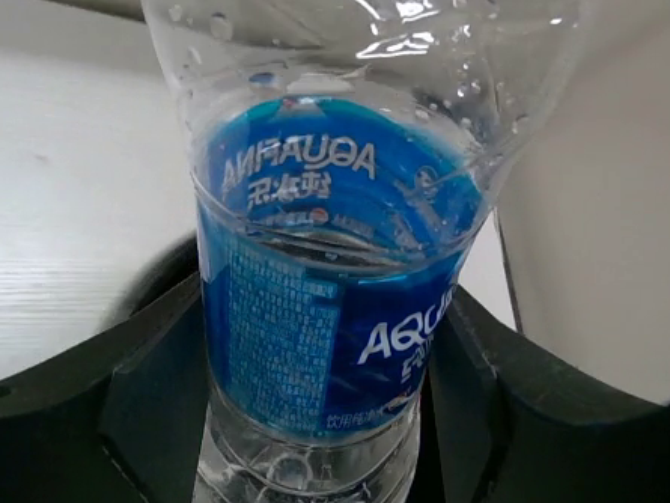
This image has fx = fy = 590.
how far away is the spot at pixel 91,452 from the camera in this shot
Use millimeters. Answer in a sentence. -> In this image, the depth of the spot at pixel 91,452 is roughly 77 mm.
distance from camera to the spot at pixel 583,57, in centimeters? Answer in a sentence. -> In camera coordinates, the spot at pixel 583,57 has a depth of 76.9 cm.
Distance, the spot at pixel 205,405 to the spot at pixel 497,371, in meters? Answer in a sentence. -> The spot at pixel 205,405 and the spot at pixel 497,371 sit about 0.073 m from each other.
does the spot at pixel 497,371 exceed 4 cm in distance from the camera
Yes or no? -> Yes.
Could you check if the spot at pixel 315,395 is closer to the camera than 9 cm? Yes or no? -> No.
